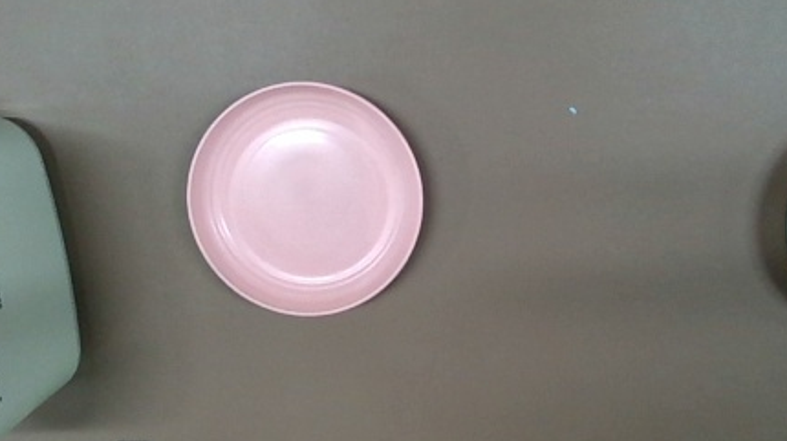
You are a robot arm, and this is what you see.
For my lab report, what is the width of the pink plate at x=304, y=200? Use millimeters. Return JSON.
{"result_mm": 201}

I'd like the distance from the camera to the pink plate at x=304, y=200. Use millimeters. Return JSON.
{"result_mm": 616}

